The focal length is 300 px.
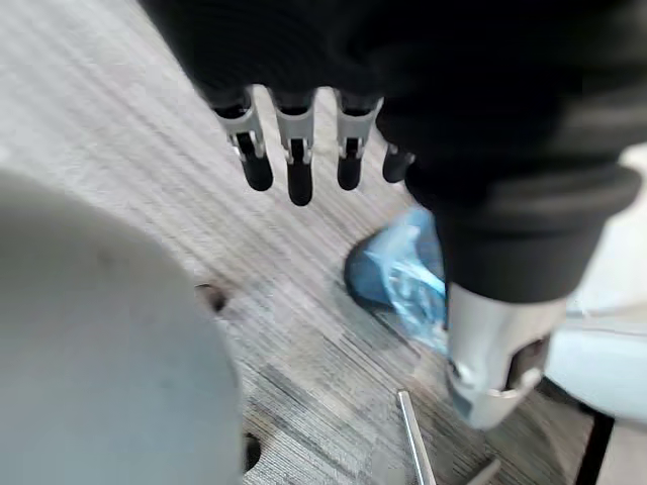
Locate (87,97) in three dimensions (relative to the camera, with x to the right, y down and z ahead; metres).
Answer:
(-0.408, -0.253, 0.501)

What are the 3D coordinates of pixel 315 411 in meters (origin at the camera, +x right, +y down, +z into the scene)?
(-0.034, 0.307, 0.578)

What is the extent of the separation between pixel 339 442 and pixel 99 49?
0.829m

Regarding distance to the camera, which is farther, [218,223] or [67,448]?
[218,223]

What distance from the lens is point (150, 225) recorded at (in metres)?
0.509

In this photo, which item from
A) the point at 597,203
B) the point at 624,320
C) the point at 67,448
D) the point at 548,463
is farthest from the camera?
the point at 548,463

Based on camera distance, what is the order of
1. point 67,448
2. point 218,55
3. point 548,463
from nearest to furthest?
point 218,55 < point 67,448 < point 548,463

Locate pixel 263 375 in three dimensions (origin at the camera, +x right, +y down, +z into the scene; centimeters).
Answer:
(-12.7, 22.5, 54.8)

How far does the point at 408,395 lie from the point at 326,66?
709mm

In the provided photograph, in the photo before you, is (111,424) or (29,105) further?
(29,105)

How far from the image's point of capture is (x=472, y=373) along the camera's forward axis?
6.3 centimetres

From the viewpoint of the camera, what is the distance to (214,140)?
57.3 centimetres

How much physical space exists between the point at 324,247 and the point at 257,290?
0.162 m

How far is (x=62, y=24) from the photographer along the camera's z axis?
19.75 inches

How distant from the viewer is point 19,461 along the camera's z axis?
0.103m

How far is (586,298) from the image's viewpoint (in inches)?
18.26

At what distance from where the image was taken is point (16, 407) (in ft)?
0.347

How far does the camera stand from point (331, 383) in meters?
0.596

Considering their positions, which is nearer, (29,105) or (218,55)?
(218,55)

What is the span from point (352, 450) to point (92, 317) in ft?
1.957

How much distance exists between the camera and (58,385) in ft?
0.393

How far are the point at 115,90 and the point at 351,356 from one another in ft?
2.120

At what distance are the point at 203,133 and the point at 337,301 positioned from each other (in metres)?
0.412
